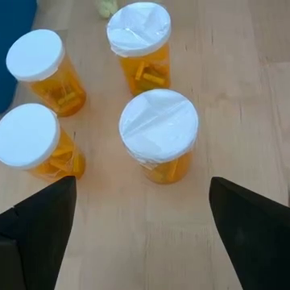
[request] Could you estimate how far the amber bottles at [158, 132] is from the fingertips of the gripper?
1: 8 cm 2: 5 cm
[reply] 2: 5 cm
